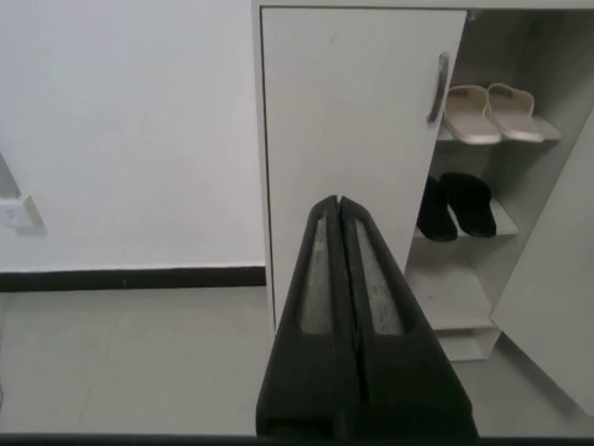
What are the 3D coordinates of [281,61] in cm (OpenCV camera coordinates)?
(-2.0, -20.8, 52.0)

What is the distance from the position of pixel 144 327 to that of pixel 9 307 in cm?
40.3

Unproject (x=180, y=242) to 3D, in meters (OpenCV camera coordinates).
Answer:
(-0.317, 0.052, 1.096)

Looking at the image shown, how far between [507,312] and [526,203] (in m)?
0.25

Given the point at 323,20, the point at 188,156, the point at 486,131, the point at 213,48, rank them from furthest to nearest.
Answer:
the point at 188,156
the point at 213,48
the point at 486,131
the point at 323,20

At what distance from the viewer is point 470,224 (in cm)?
85.2

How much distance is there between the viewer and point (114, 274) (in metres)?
1.14

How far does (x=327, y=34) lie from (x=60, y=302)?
1068 mm

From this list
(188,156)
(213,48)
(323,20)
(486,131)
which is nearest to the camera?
(323,20)

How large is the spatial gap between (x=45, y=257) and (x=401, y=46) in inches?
41.81

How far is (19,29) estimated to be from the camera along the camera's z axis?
2.517ft

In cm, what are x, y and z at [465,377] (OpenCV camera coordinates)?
(42.7, 39.0, 100.1)

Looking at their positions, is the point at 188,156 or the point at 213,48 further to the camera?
the point at 188,156

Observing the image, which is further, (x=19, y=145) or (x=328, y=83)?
(x=19, y=145)

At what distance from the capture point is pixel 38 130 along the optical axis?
887 mm

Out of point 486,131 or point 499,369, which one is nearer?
point 486,131

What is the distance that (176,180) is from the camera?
976 millimetres

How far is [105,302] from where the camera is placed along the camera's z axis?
3.781 ft

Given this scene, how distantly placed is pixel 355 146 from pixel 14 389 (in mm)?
998

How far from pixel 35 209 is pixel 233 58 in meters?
0.63

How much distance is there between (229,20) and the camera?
770 millimetres

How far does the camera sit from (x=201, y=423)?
0.92 m

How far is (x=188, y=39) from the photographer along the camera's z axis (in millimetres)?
787
